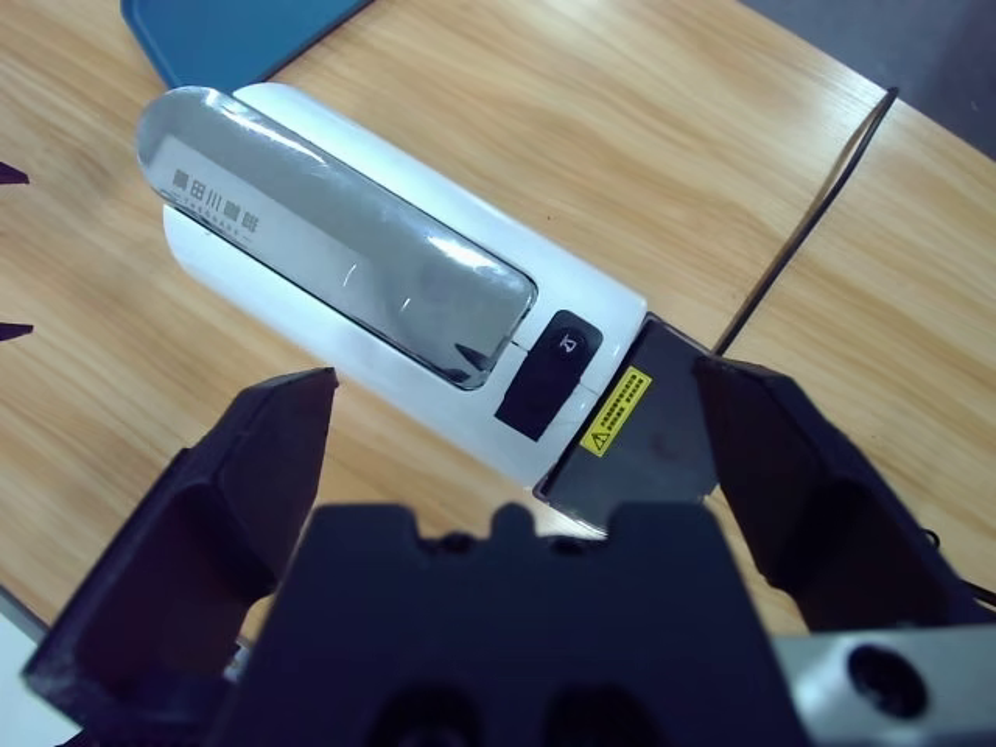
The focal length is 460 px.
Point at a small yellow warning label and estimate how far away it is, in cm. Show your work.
Position in the image: (631, 388)
Edges: (589, 451), (641, 372)
Size in pixels = √((641 − 589)² + (451 − 372)²) = 95 px
Physical size ≈ 4.6 cm
Distance = focal length × physical size / size in pixels = 460 × 4.6 / 95 = 22.3 cm
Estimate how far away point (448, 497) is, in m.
0.394
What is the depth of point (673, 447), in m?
0.221
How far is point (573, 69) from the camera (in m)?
0.393
